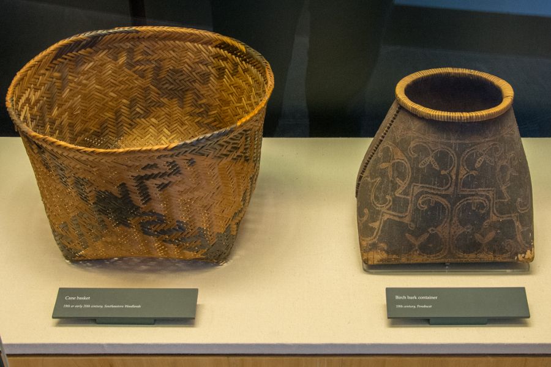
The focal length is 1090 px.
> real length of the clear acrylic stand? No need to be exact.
0.2 metres
